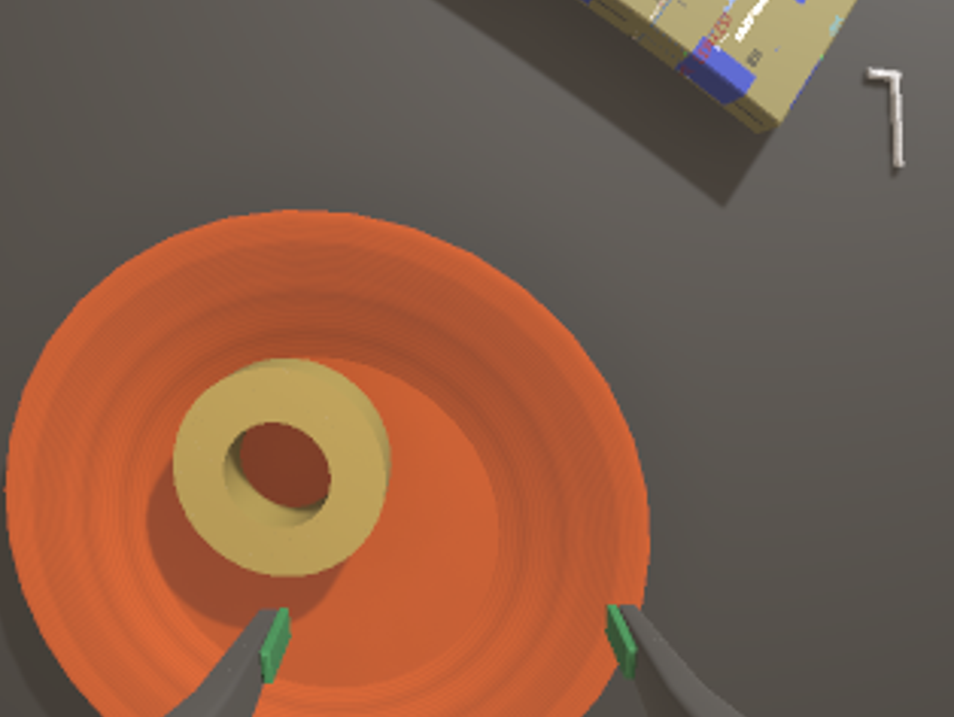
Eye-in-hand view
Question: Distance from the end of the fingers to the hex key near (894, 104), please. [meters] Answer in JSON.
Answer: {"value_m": 0.214}

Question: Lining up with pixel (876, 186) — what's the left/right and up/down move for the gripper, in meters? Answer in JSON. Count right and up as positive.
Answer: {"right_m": 0.143, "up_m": 0.097}

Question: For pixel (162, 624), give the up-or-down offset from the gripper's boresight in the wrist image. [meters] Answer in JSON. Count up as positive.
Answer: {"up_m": -0.050}

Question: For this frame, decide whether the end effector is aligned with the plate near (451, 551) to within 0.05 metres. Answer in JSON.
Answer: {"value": true}

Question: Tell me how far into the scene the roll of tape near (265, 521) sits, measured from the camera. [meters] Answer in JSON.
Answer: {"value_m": 0.224}

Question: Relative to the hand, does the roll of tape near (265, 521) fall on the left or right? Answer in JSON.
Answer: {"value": "left"}

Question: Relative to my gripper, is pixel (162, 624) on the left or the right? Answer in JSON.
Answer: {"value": "left"}

